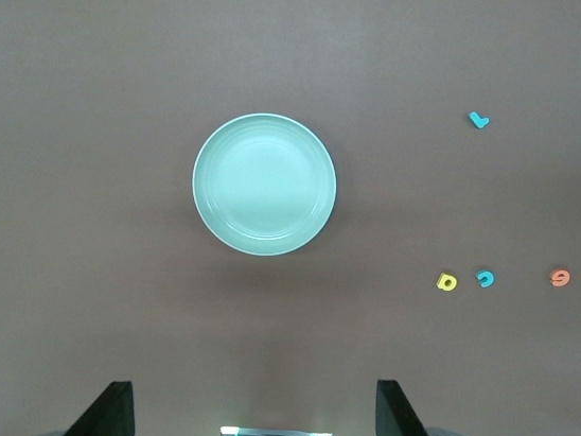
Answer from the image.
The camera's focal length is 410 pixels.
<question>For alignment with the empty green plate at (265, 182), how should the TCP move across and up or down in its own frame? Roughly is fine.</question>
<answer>left: 1 centimeter, then up: 10 centimeters</answer>
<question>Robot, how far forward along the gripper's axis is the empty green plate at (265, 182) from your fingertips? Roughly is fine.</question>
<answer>43 centimeters</answer>
